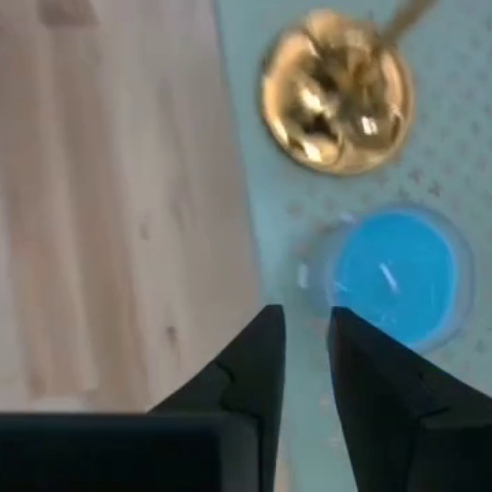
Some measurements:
Question: If this image loads line by line from the bottom up, which of the squat blue cylinder at column 395, row 279 or the gold bases at column 336, row 89 appears on screen first?
Options: the squat blue cylinder | the gold bases
Answer: the squat blue cylinder

Question: Which direction of camera yaw, left or right, would bring the gold bases at column 336, row 89 closer to the middle of the image?
Options: right | left
Answer: right

Question: To hide the squat blue cylinder at column 395, row 279, which half of the photo should you cover, the left or right?
Options: right | left
Answer: right

